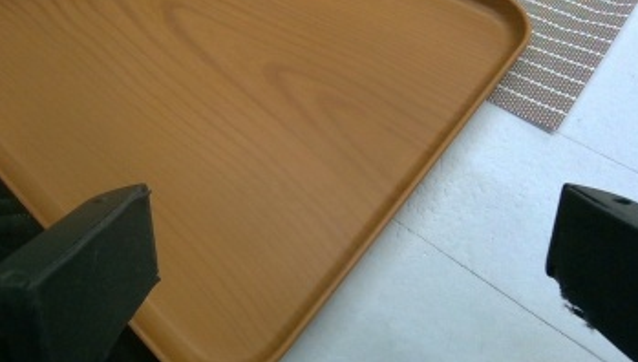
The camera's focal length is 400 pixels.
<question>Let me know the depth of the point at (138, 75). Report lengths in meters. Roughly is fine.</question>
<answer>0.24 meters</answer>
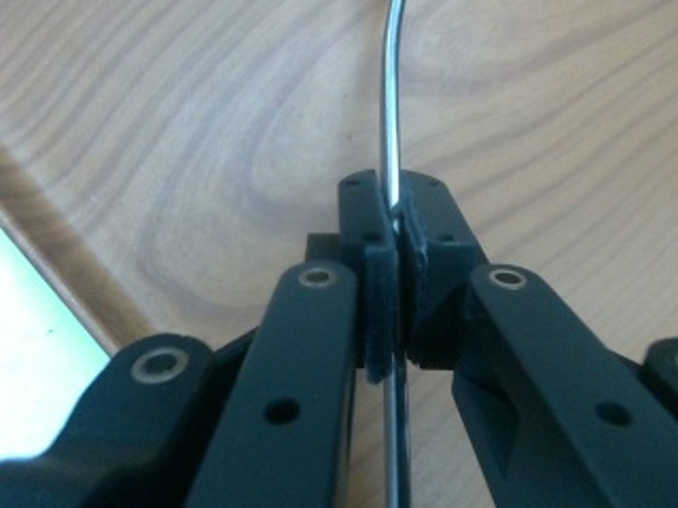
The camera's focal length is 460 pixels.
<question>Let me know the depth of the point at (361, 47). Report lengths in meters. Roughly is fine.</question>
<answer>0.13 meters</answer>
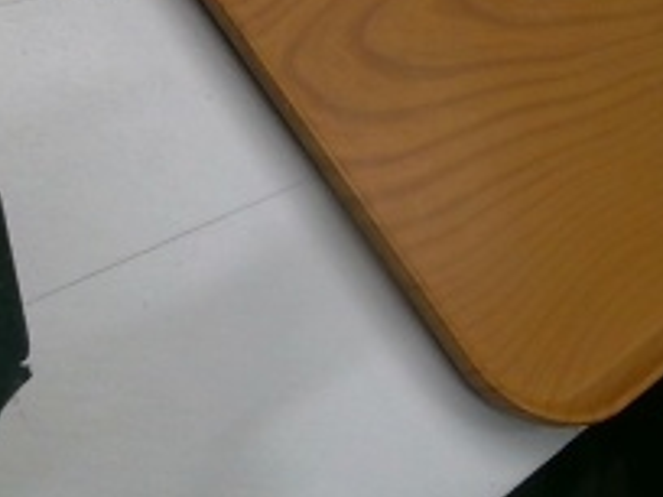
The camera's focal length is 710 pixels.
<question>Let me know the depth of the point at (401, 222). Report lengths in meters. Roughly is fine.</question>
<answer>0.22 meters</answer>
